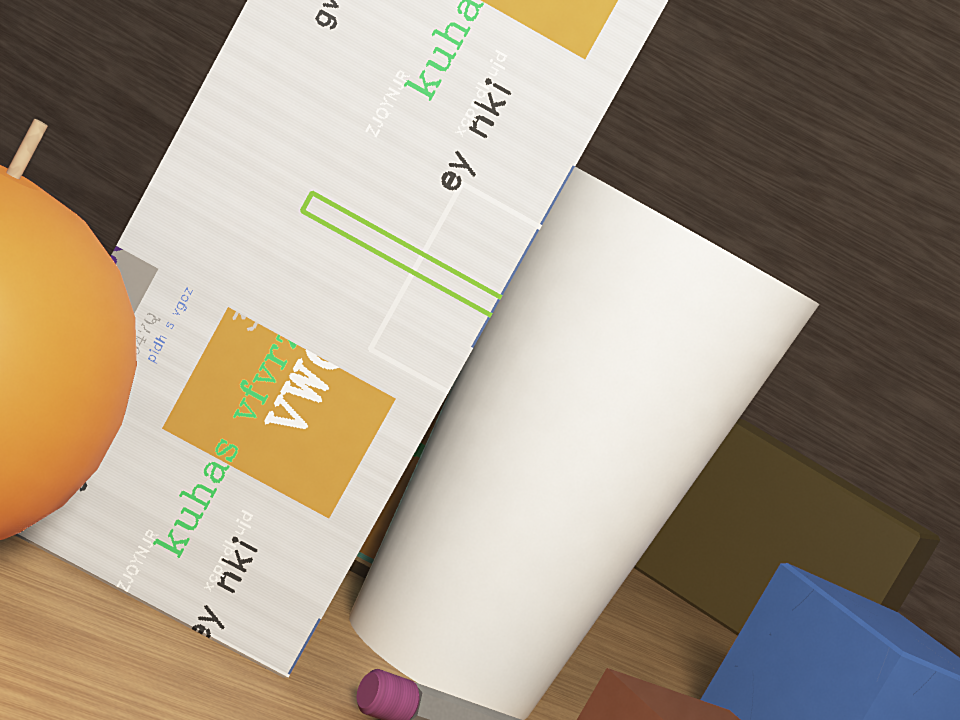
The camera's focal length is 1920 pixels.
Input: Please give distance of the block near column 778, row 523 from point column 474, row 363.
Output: 279 mm
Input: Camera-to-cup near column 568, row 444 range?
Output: 405 mm
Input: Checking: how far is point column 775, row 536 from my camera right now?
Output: 673 mm
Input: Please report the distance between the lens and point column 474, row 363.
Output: 421 mm
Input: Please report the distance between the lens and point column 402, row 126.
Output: 358 mm
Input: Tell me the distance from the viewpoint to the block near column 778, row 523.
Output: 673 mm
